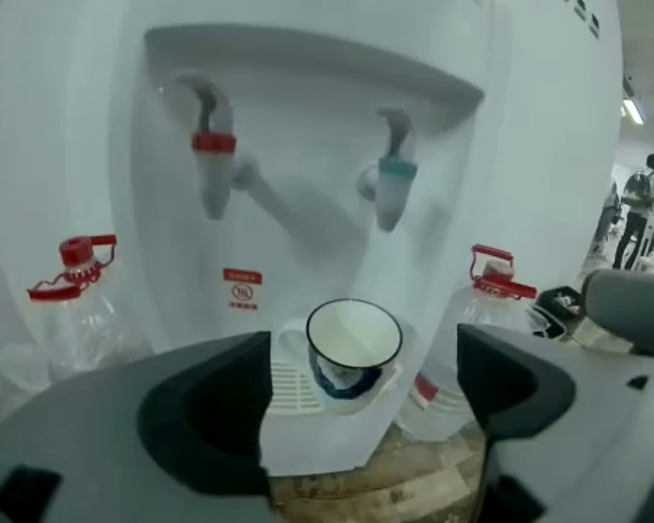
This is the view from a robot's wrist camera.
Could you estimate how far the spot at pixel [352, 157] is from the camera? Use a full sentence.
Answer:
Along the camera's viewing axis, the spot at pixel [352, 157] is 0.151 m out.
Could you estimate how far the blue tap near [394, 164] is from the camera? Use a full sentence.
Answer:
Along the camera's viewing axis, the blue tap near [394, 164] is 0.118 m out.
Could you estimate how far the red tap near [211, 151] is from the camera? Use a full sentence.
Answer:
Along the camera's viewing axis, the red tap near [211, 151] is 0.109 m out.
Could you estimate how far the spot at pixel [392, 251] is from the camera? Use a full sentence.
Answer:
Along the camera's viewing axis, the spot at pixel [392, 251] is 0.203 m out.
